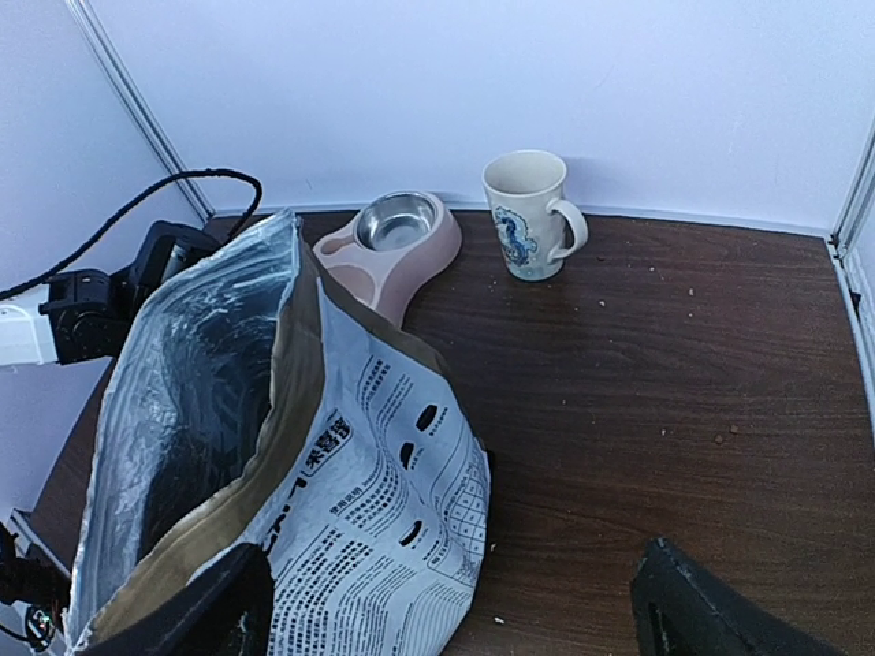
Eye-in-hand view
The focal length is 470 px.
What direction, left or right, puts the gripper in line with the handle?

right

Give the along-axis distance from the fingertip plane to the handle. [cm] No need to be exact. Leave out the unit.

39

